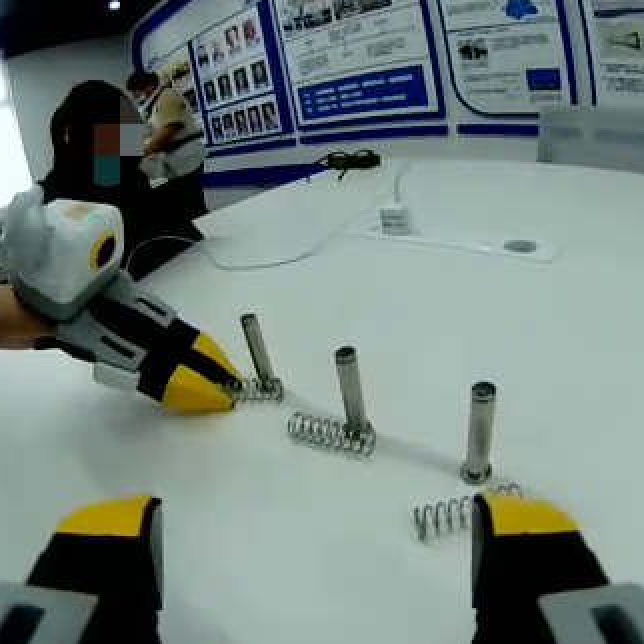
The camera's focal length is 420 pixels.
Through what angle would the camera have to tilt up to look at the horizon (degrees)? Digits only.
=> 28
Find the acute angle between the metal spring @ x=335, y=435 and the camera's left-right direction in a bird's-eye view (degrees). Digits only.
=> 23
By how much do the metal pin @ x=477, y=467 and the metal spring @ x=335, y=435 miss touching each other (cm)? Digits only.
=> 5.5
